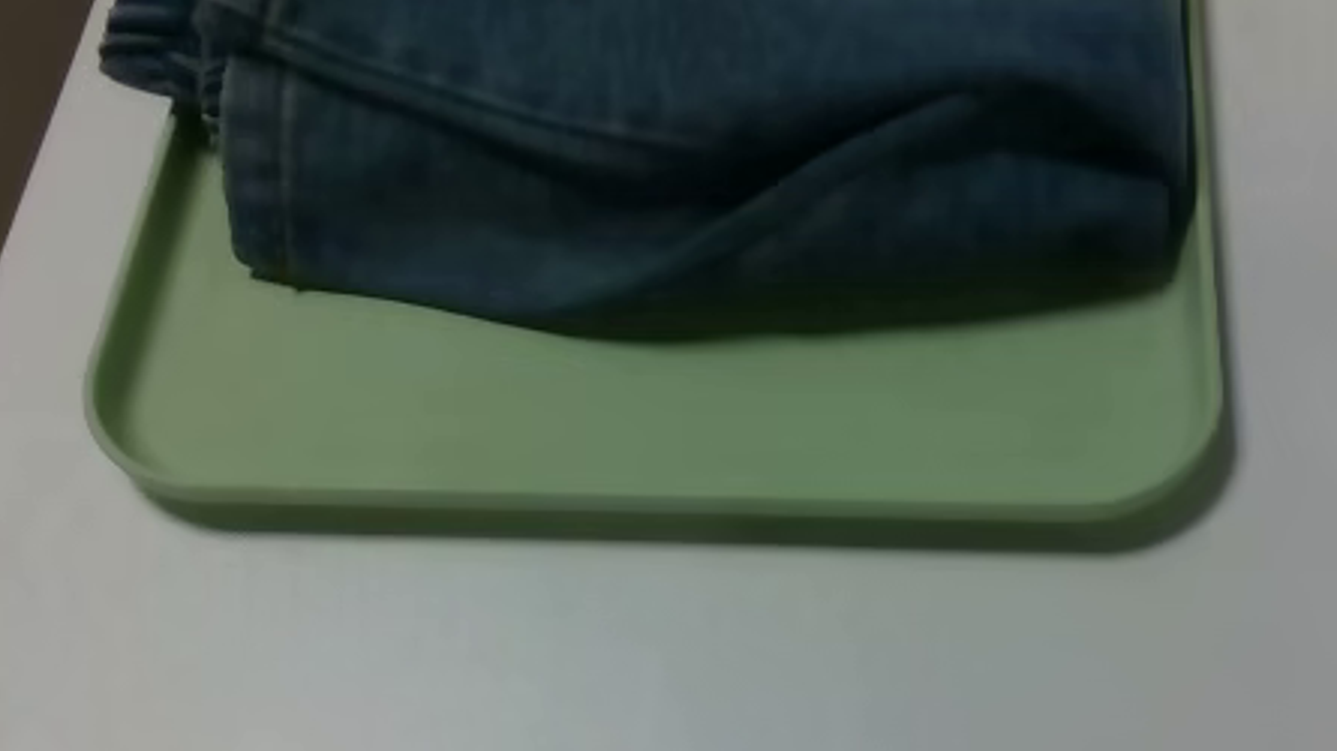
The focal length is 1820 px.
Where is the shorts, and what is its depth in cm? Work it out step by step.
Pixel: (722, 73)
Edge pixels: (103, 67), (1182, 67)
Size in pixels = 1182 − 103 = 1079 px
Actual size ≈ 25.3 cm
Depth = focal length × actual size ÷ size in pixels = 1820 × 25.3 ÷ 1079 = 42.7 cm
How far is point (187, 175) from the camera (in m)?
0.452
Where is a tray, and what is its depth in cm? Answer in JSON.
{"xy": [662, 446], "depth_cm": 40.0}
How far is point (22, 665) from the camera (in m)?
0.385
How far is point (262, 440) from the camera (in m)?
0.407
